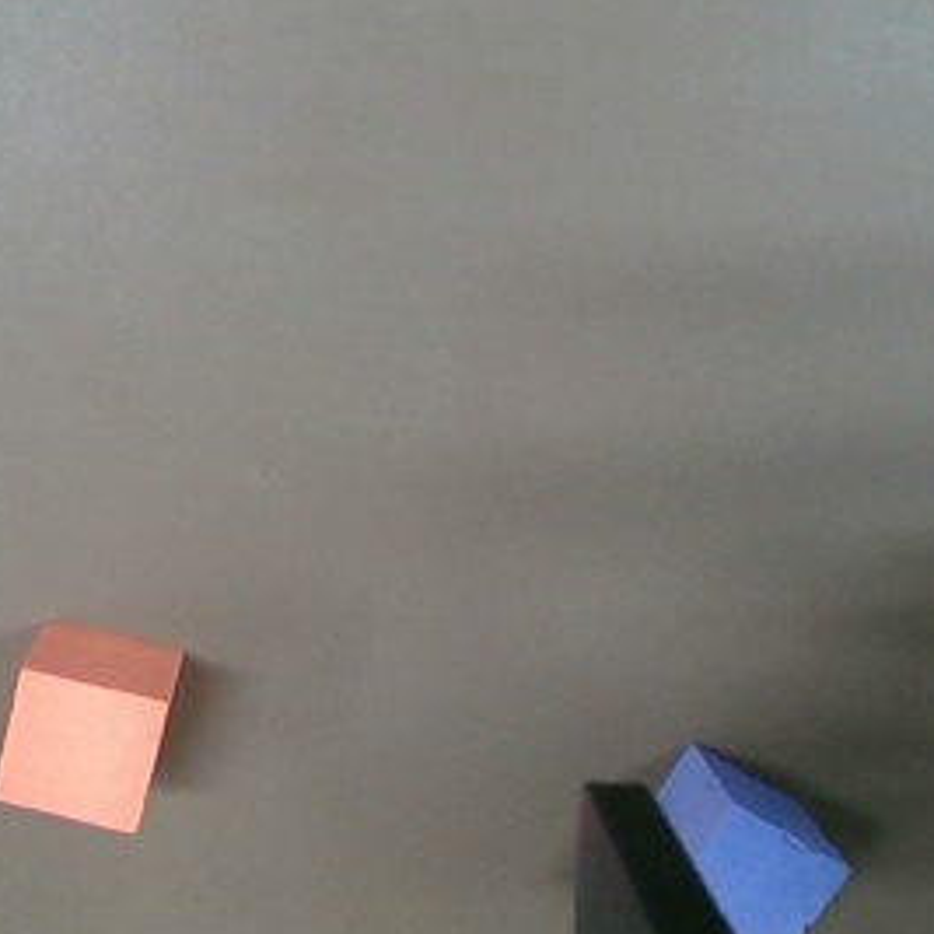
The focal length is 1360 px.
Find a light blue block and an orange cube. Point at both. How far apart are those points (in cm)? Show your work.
Light blue block: at (764, 858), depth ≈ 54.9 cm
Orange cube: at (96, 690), depth ≈ 55.2 cm
Gap in the image plane ≈ 28.1 cm
Depth gap = 55.2 - 54.9 = 0.3 cm
Straight-line distance = √(gap in the image plane² + depth gap²) = √(28.1² + 0.3²) = 28.1 cm
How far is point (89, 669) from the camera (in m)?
0.56
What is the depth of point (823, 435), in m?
0.58
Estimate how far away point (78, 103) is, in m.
0.57
